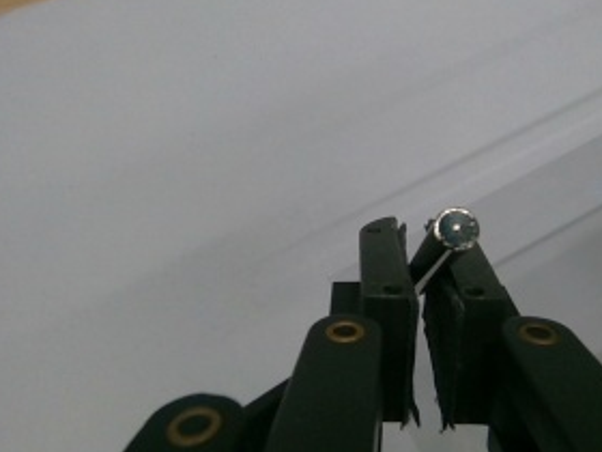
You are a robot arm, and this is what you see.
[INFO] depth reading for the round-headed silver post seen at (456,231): 83 millimeters
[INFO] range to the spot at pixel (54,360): 181 millimeters
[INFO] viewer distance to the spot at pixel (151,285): 189 millimeters
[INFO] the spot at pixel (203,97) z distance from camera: 231 millimeters
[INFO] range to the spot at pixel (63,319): 188 millimeters
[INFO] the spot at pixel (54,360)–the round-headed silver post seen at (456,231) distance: 159 millimeters
